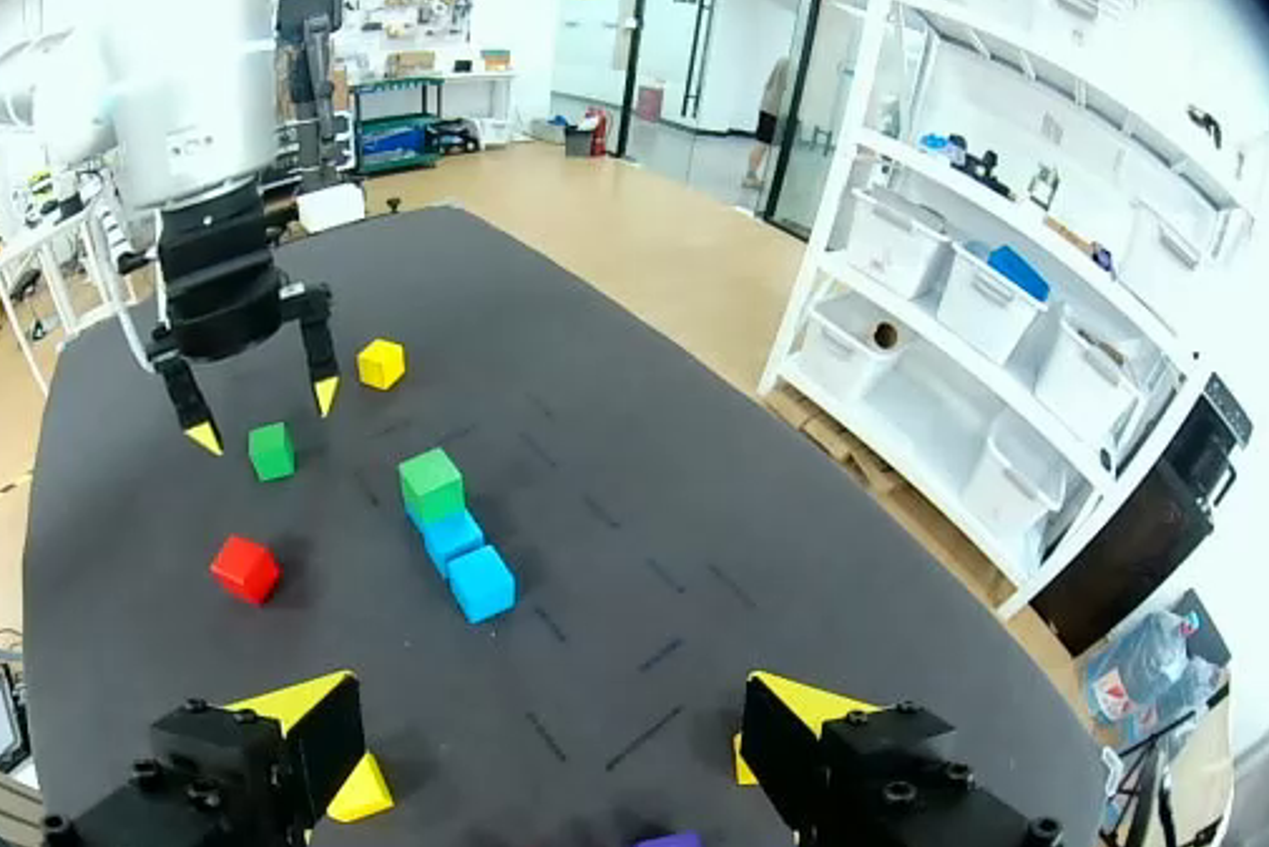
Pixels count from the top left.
Question: In this image, is the blue cube at pixel column 481, row 576 narrower than 2cm? Answer yes or no.
Answer: no

Question: Hey, which is nearer the camera, the blue cube at pixel column 481, row 576 or the yellow cube at pixel column 380, row 360?
Answer: The blue cube is the nearer one.

